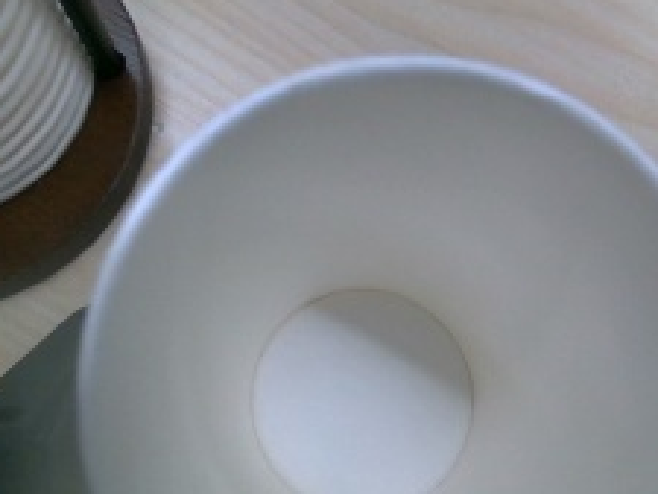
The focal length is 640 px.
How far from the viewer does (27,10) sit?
12.5 cm

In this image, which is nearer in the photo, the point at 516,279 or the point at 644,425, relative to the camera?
the point at 644,425

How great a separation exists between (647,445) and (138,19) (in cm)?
16.5

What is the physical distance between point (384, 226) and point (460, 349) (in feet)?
0.16

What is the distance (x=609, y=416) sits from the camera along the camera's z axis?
3.18 inches

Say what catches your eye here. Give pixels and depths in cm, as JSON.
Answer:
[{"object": "cup", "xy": [413, 375], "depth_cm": 15.0}]

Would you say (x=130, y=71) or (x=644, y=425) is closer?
(x=644, y=425)

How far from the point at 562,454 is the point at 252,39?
0.450 ft

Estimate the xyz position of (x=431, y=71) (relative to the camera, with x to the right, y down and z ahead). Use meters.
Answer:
(0.011, -0.019, 0.069)

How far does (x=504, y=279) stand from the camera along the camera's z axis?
0.317ft

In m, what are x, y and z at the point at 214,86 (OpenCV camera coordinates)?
(-0.031, -0.043, 0.175)

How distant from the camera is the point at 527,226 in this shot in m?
0.09

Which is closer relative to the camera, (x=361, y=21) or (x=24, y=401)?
(x=24, y=401)

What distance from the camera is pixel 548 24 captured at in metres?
0.18

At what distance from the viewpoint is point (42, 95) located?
0.453ft

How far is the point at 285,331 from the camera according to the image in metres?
0.15

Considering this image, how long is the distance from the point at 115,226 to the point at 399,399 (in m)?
0.08

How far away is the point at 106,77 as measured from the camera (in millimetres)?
161
